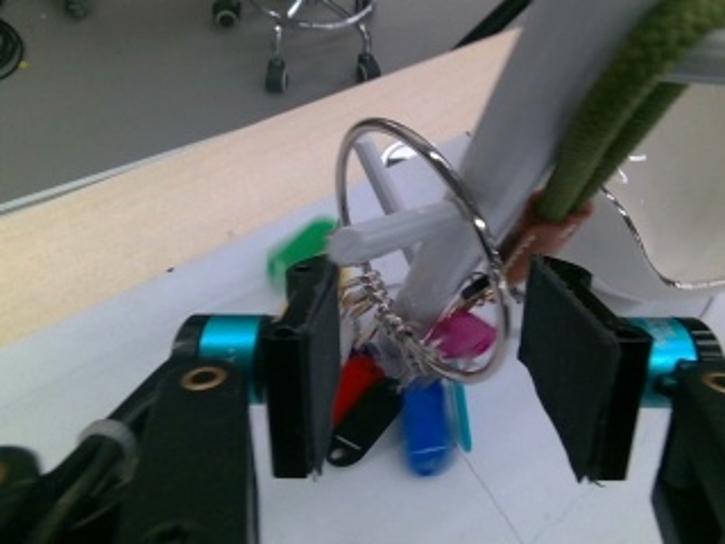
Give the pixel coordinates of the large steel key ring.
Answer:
(420,257)

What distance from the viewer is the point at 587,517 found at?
227 millimetres

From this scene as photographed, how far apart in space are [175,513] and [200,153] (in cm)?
29.3

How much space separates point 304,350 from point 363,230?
0.020 meters

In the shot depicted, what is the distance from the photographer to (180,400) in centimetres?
6.5

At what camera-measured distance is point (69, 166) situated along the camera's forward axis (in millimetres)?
998

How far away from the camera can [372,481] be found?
223 millimetres

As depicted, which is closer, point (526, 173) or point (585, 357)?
point (585, 357)

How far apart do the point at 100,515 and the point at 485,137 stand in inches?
3.71

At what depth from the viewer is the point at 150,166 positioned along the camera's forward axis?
0.302 m

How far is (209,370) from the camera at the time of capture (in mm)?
72

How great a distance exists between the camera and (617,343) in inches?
2.74

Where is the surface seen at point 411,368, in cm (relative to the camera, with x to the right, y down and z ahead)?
(2.1, 4.1, 20.7)

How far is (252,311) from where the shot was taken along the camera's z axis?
25.0cm

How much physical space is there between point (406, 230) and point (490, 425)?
6.68 inches

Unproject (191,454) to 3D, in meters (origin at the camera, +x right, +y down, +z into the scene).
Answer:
(-0.019, 0.020, 0.056)

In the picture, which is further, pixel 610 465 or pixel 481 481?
pixel 481 481

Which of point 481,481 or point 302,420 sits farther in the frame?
point 481,481
